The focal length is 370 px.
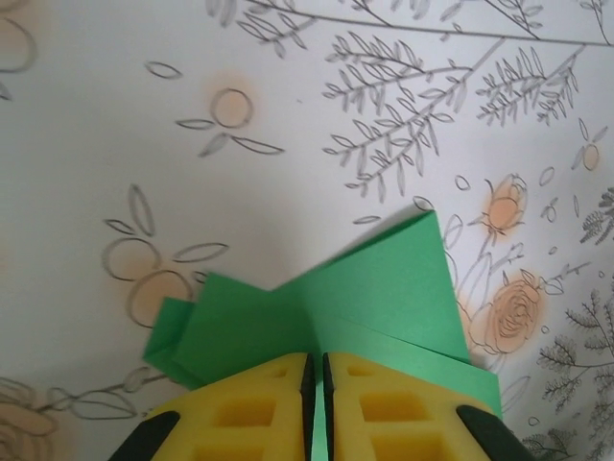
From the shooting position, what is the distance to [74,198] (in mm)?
68

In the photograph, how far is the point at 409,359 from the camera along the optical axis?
10.9 cm

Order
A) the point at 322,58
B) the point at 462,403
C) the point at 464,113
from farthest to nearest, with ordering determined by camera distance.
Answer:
the point at 464,113 > the point at 322,58 > the point at 462,403

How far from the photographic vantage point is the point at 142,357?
77mm

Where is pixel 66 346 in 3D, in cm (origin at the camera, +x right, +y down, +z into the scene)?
(-4.7, 2.2, 7.1)

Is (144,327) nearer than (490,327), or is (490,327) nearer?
(144,327)

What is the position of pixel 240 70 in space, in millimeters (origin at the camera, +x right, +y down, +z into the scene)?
(-15, -34, 78)

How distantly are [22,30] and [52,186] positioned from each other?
0.026 meters

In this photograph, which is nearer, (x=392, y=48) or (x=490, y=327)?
(x=392, y=48)

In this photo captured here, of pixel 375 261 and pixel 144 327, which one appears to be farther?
pixel 375 261

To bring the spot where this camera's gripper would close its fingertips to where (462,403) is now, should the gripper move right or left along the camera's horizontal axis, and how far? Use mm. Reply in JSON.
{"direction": "right", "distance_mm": 24}

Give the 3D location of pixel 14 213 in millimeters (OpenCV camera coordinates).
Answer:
(-52, -3, 65)

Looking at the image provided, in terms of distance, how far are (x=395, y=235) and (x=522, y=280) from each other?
59 mm

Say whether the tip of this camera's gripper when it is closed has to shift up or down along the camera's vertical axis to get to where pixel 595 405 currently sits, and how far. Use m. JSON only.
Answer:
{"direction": "down", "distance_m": 0.042}

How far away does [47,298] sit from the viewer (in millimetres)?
69

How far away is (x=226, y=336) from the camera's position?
0.085m

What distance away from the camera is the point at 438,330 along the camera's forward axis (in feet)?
0.369

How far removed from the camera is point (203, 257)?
0.263ft

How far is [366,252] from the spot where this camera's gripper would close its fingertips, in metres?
0.032

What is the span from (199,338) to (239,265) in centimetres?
1.8

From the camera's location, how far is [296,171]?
0.087m

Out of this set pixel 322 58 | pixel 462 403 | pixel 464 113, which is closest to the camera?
pixel 462 403

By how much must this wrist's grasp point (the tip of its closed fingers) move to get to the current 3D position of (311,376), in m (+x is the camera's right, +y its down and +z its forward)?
(-0.002, -0.003, -0.014)

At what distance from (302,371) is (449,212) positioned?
0.206 ft

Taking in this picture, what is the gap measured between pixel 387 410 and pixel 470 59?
3.72 inches

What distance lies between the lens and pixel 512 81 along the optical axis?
0.371ft
